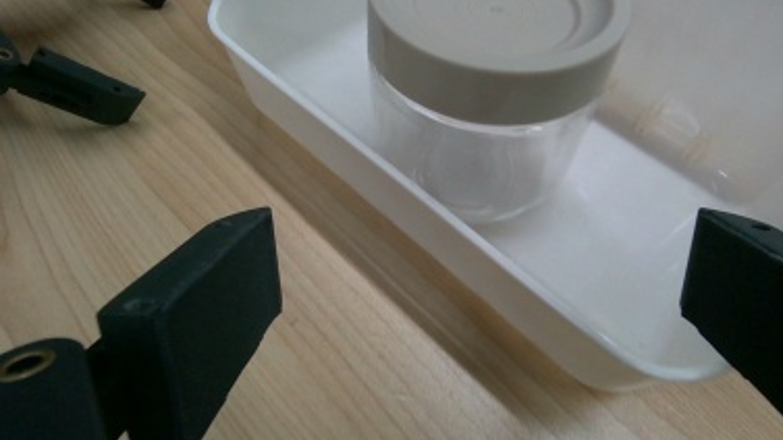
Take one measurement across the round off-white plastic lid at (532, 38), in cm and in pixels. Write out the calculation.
Physical size ≈ 7.0 cm
Endpoints: (370, 38), (622, 38)
Size in the image = 622 − 370 = 252 px
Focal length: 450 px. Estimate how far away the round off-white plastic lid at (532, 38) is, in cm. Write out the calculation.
Distance = focal length × physical size / size in the image = 450 × 7.0 / 252 = 12.5 cm
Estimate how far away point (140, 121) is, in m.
0.217
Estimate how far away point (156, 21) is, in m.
0.261
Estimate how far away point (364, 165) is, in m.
0.154
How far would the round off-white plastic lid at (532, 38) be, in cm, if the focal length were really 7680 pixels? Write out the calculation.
Distance = focal length × physical size / size in the image = 7680 × 7.0 / 252 = 213.3 cm
